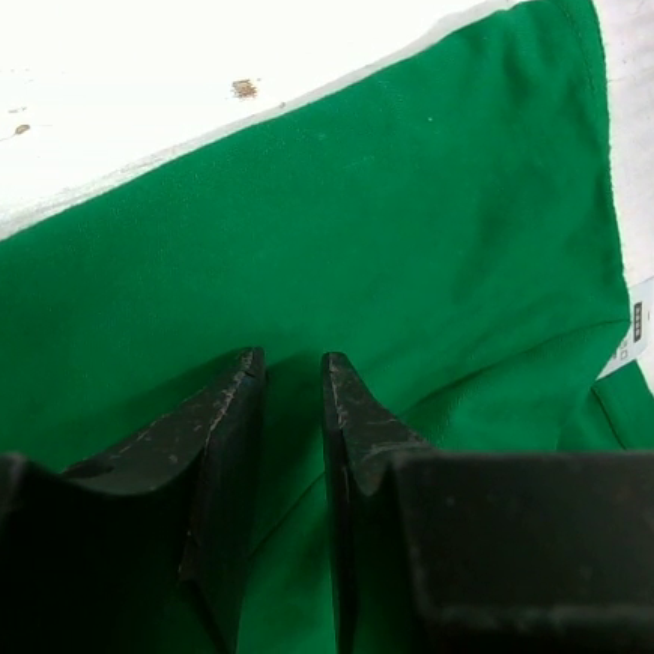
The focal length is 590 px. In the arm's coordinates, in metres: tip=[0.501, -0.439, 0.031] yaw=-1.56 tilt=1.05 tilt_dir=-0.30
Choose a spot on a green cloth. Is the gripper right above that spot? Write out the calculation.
Green cloth: at (415, 224)
Spot straight below the gripper: (290, 365)
Offset right in the picture ≈ 0.047 m
Offset up in the picture ≈ 0.042 m
Picture right, in the arm's axes = (cos(yaw), sin(yaw)) = (cos(-1.56), sin(-1.56)) = (0.011, -1.000)
Picture up, in the arm's axes = (-sin(yaw), cos(yaw)) = (1.000, 0.011)
Move = offset right × picture right + offset up × picture up = 0.047 × (0.011, -1.000) + 0.042 × (1.000, 0.011) = (0.043, -0.047) m
Target = tip + move = (0.501, -0.439) + (0.043, -0.047) = (0.544, -0.486) m
Distance to move = √(0.043² + (-0.047)²) = 0.064 m
Lined up (within 0.02 m)? 0.064 ≥ 0.02, so no
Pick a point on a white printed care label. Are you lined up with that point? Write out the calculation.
White printed care label: at (632, 346)
Spot straight below the gripper: (290, 365)
Offset right in the picture ≈ 0.146 m
Offset up in the picture ≈ 0.005 m
Picture right, in the arm's axes = (cos(yaw), sin(yaw)) = (cos(-1.56), sin(-1.56)) = (0.011, -1.000)
Picture up, in the arm's axes = (-sin(yaw), cos(yaw)) = (1.000, 0.011)
Move = offset right × picture right + offset up × picture up = 0.146 × (0.011, -1.000) + 0.005 × (1.000, 0.011) = (0.007, -0.146) m
Target = tip + move = (0.501, -0.439) + (0.007, -0.146) = (0.508, -0.585) m
Distance to move = √(0.007² + (-0.146)²) = 0.146 m
Lined up (within 0.02 m)? 0.146 ≥ 0.02, so no
